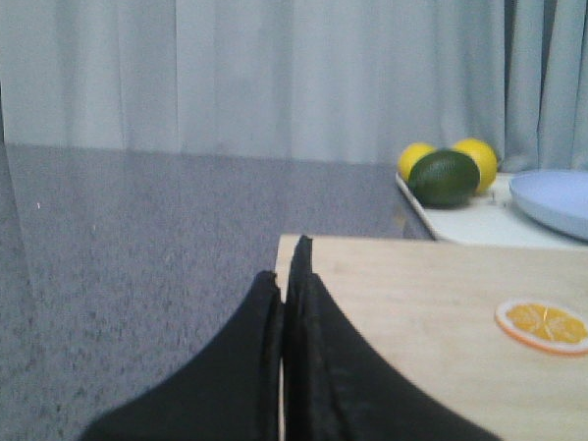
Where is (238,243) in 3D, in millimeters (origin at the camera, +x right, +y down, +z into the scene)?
(-52, 21, 450)

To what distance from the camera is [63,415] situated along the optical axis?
23.9 centimetres

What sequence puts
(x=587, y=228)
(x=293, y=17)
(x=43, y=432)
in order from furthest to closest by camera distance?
1. (x=293, y=17)
2. (x=587, y=228)
3. (x=43, y=432)

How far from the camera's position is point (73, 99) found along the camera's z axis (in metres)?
0.755

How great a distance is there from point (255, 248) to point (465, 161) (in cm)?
27.5

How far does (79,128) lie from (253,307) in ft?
2.521

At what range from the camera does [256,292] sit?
0.112m

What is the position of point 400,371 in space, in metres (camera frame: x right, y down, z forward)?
(0.057, 0.080, 0.261)

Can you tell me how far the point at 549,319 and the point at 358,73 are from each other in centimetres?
52.1

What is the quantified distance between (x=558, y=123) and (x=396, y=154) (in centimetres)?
25.5

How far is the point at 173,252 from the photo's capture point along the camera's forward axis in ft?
1.393

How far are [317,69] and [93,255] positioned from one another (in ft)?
1.531

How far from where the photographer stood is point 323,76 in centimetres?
74.0

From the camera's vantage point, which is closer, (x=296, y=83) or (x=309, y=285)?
(x=309, y=285)

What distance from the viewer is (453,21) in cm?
70.7

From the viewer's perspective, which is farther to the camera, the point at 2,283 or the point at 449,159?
the point at 449,159

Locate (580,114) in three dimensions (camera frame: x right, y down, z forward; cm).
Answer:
(45.2, -16.8, 76.0)

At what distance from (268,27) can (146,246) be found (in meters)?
0.429

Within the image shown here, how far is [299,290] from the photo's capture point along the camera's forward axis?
0.116 metres

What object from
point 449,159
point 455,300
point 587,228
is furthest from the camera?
point 449,159

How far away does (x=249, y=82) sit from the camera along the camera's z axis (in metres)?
0.742

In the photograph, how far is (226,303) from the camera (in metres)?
0.345

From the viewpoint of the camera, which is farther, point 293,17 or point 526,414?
point 293,17
